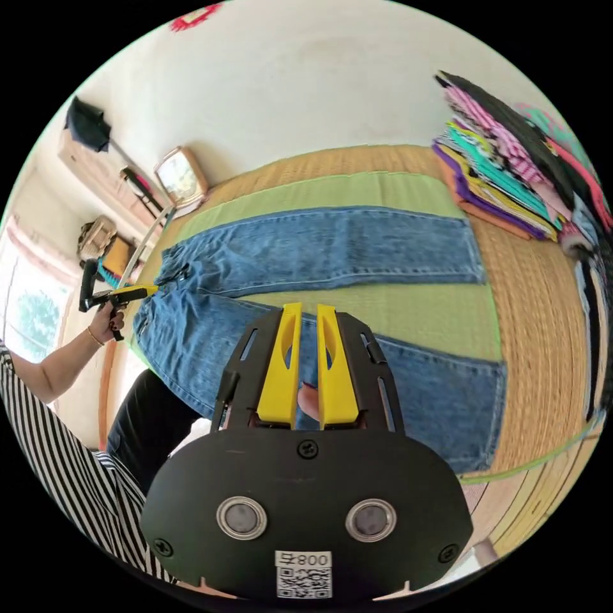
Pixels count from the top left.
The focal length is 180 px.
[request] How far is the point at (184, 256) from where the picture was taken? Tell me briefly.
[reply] The camera sees the point at (184, 256) at a depth of 0.609 metres.
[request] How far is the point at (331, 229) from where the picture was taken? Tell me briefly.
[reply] The camera sees the point at (331, 229) at a depth of 0.412 metres.
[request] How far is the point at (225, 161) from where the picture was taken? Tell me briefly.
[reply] The camera sees the point at (225, 161) at a depth of 0.701 metres.
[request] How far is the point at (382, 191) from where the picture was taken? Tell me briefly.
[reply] The camera sees the point at (382, 191) at a depth of 0.411 metres.
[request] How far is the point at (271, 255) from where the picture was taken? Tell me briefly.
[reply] The camera sees the point at (271, 255) at a depth of 0.440 metres.
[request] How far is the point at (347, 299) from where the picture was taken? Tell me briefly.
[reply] The camera sees the point at (347, 299) at a depth of 0.328 metres.
